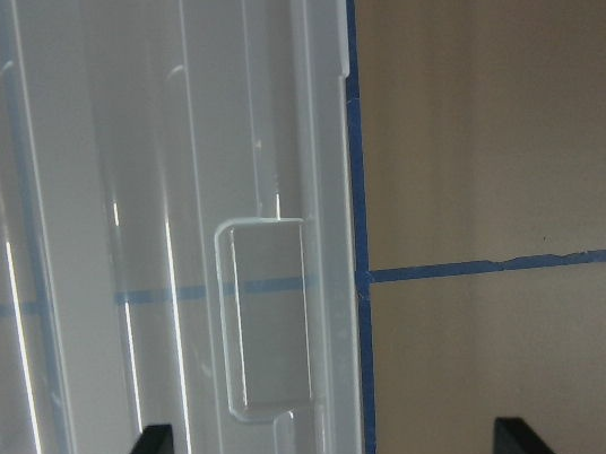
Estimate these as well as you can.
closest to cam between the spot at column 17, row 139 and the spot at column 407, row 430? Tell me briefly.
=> The spot at column 17, row 139 is closer.
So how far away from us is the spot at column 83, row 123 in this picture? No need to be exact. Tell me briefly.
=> Approximately 378 millimetres.
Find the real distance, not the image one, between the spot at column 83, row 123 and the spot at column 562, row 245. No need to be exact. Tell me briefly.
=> Close to 383 millimetres.
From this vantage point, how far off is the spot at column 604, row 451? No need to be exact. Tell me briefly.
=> It's about 460 millimetres away.
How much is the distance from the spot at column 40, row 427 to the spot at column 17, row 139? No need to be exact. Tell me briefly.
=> Straight line: 222 millimetres.
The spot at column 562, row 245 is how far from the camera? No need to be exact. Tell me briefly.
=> Close to 431 millimetres.
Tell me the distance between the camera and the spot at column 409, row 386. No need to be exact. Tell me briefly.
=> Maybe 432 millimetres.
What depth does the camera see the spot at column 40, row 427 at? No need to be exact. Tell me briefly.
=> 402 millimetres or so.
